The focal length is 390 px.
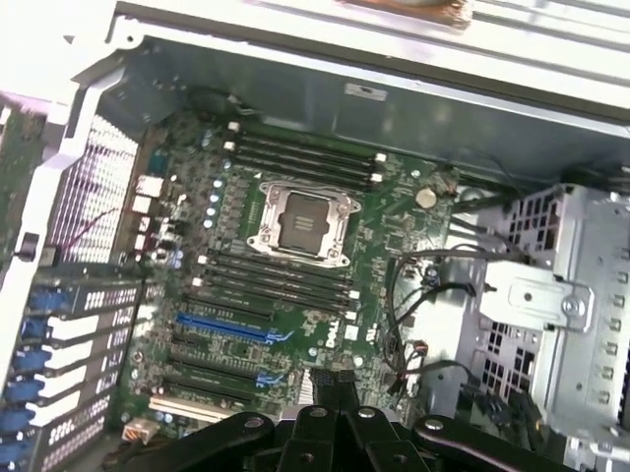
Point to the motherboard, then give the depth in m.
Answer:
(394, 215), 0.391 m

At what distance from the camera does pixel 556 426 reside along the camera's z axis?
28.8 cm

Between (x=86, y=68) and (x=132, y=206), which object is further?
(x=132, y=206)

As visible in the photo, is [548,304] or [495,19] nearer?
[548,304]

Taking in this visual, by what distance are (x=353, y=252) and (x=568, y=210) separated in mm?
187

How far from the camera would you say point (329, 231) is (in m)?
0.386

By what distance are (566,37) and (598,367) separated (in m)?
0.350

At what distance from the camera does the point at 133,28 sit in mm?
249

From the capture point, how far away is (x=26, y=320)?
0.259m

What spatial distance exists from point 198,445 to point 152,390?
0.333m

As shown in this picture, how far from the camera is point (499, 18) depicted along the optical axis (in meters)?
0.428

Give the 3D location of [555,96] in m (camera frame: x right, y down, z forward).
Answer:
(0.154, -0.092, 0.245)

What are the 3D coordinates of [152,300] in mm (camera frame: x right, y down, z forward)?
(-161, 60, 384)

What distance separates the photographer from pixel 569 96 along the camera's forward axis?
0.801 feet

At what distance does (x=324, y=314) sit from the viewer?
1.254ft

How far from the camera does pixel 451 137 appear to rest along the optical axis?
0.326 meters

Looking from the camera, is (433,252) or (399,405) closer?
(433,252)
